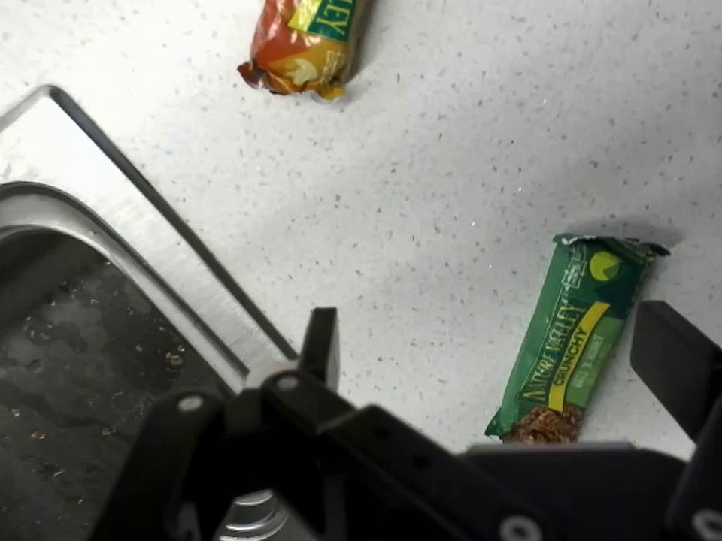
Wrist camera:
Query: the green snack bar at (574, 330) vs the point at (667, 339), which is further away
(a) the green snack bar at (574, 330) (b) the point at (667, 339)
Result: (a)
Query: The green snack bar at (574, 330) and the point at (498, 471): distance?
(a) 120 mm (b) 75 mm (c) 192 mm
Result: (c)
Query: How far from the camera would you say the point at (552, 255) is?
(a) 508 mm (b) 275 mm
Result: (b)
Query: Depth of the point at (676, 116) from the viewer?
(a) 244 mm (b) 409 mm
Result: (a)
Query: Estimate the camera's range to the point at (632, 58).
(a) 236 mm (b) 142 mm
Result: (a)
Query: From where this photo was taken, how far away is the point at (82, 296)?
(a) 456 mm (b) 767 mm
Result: (a)
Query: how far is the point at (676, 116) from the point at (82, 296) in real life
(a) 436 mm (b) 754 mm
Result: (a)
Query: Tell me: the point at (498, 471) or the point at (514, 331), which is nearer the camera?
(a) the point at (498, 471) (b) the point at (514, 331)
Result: (a)
